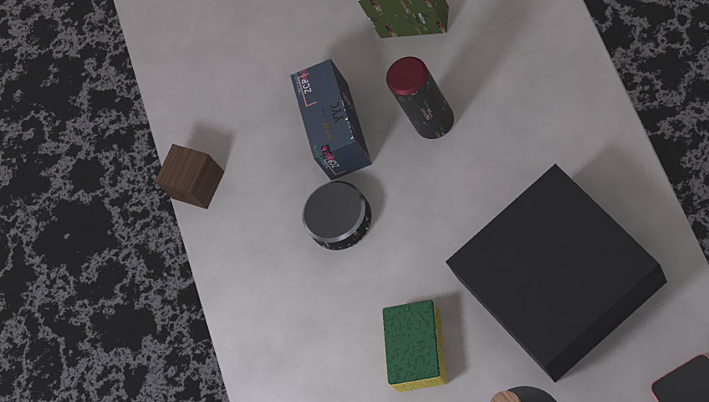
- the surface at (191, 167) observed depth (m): 2.12
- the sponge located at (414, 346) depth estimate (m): 1.94
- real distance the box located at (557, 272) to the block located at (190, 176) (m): 0.52
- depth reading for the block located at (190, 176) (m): 2.11
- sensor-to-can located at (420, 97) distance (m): 1.99
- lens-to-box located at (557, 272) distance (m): 1.89
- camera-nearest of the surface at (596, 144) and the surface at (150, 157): surface at (596, 144)
